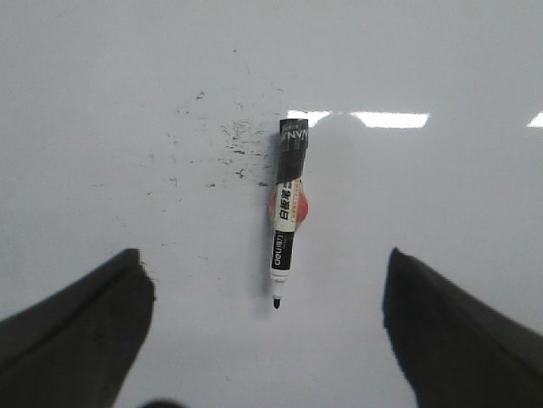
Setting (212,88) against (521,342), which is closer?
(521,342)

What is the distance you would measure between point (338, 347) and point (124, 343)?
0.273 m

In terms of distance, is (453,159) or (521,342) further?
(453,159)

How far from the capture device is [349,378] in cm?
34.1

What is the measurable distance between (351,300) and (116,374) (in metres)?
0.263

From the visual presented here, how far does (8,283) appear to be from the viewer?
1.077 feet

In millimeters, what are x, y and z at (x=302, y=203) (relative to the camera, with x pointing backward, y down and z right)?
(-304, 13, 22)

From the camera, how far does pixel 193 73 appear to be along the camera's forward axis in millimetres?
312

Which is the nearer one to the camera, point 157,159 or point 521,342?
point 521,342

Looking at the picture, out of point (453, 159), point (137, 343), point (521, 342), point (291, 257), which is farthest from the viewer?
point (453, 159)

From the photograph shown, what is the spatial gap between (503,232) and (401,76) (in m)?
0.146

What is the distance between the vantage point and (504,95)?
1.041 ft

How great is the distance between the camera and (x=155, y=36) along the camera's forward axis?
0.310 m

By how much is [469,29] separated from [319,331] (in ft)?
0.848

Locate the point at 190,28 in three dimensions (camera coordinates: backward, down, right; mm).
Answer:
(-309, -116, -60)

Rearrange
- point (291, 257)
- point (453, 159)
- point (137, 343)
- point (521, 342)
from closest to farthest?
1. point (521, 342)
2. point (137, 343)
3. point (291, 257)
4. point (453, 159)

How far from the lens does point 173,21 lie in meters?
0.309

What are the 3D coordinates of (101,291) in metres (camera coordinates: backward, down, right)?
(-0.088, 0.022, -0.036)

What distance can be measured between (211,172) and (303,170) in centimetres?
7.0

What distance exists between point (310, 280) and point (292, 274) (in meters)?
0.016

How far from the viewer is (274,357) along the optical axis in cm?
33.8

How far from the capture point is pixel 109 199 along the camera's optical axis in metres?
0.320

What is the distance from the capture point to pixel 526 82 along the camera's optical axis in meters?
0.316
